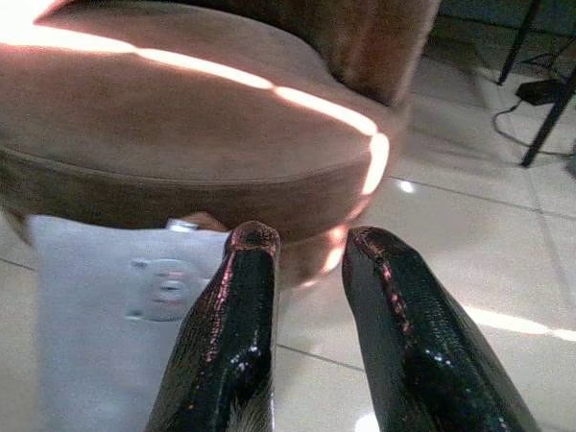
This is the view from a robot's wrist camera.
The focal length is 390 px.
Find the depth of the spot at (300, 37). Approx. 746 mm.
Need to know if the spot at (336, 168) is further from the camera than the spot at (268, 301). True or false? True.
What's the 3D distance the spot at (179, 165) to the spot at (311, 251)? Approx. 263 mm.
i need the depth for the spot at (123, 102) Approx. 454 mm.
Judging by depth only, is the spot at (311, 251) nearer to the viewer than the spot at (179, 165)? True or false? False.
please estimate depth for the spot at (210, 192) Approx. 447 mm.
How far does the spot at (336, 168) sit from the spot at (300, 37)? Approx. 372 mm.
